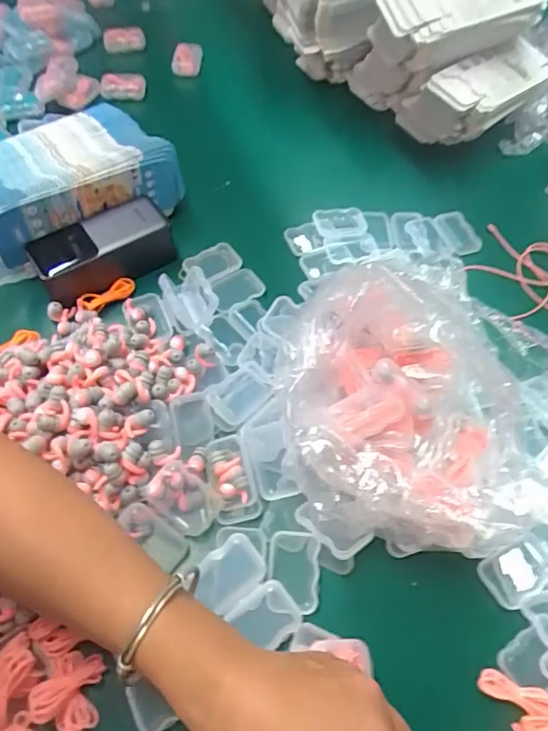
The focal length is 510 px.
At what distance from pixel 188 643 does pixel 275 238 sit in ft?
2.795

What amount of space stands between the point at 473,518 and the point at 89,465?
268 millimetres

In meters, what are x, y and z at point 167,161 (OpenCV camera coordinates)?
(-0.108, -0.208, 0.515)

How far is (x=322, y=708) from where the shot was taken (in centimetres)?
23.9

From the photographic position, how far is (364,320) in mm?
416

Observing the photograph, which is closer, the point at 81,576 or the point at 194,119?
the point at 81,576

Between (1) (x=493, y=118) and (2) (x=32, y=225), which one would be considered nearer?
(2) (x=32, y=225)

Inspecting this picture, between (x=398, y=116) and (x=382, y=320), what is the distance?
37.2 centimetres

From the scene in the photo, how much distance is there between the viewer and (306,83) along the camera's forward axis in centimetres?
73.9

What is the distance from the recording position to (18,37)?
28.65 inches

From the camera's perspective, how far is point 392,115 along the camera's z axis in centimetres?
68.3

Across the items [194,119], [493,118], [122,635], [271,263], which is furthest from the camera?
[271,263]

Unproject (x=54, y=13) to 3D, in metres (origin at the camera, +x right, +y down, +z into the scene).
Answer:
(-0.322, -0.516, 0.741)

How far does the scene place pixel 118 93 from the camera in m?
0.691

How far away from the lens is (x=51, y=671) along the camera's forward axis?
0.332 meters

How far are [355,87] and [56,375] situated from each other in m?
0.573

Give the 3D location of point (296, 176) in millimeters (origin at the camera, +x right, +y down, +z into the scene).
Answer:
(38, -323, 862)

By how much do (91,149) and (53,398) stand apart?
293 millimetres

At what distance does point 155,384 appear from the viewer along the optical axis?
412 mm

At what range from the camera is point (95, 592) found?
9.96 inches

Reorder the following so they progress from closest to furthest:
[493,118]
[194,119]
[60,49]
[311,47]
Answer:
[493,118], [311,47], [60,49], [194,119]

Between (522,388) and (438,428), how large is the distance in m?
0.120

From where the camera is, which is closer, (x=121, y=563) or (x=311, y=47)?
(x=121, y=563)
